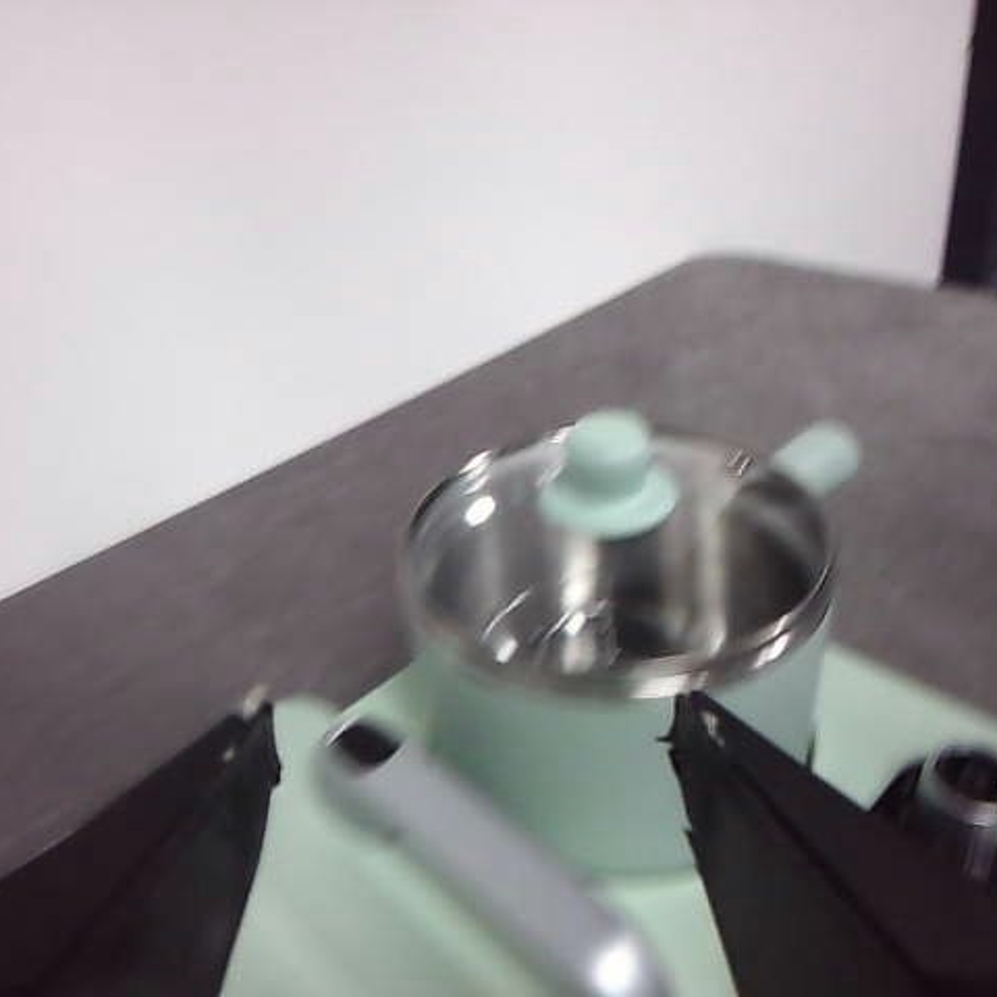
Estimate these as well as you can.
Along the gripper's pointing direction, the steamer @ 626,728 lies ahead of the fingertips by 14.7 cm.
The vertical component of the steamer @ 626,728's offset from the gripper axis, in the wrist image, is 9.9 cm down.
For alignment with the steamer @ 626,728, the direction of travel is right.
